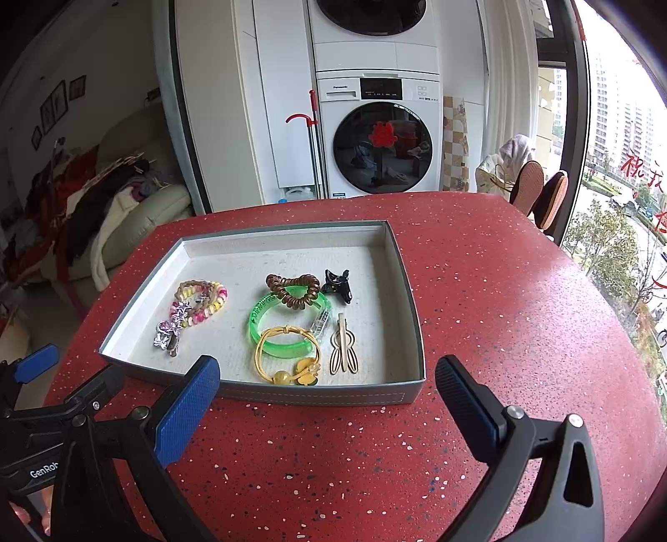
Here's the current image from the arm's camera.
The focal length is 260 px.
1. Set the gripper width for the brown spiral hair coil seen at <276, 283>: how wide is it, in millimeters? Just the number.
44
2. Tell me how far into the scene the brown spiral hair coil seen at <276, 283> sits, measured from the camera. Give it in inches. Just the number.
9.3
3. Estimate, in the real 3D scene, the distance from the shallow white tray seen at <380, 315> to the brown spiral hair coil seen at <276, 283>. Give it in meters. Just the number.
0.101
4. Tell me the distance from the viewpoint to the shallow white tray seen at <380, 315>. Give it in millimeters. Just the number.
230
